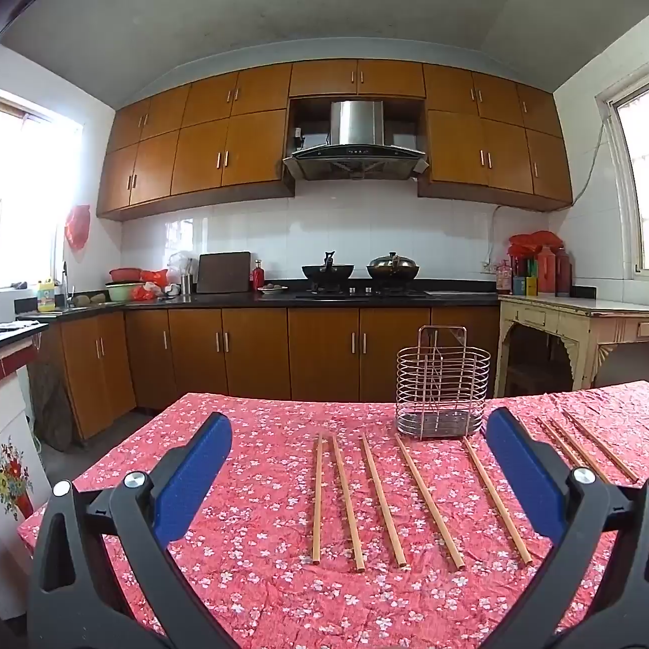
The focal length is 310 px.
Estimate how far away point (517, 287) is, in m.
1.989
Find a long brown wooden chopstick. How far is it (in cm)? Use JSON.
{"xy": [603, 447], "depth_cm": 34.8}
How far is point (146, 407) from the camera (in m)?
1.663
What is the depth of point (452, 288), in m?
2.147
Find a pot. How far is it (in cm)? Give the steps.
Pixel: (401, 269)
Opposite edges: (369, 265), (419, 267)
Span in pixels = √((419 − 369)² + (267 − 265)²) = 50 px
True span ≈ 29.7 cm
Depth = focal length × true span / span in pixels = 310 × 29.7 / 50 = 184.1 cm
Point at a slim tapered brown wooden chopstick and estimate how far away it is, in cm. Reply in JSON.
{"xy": [470, 449], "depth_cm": 40.6}
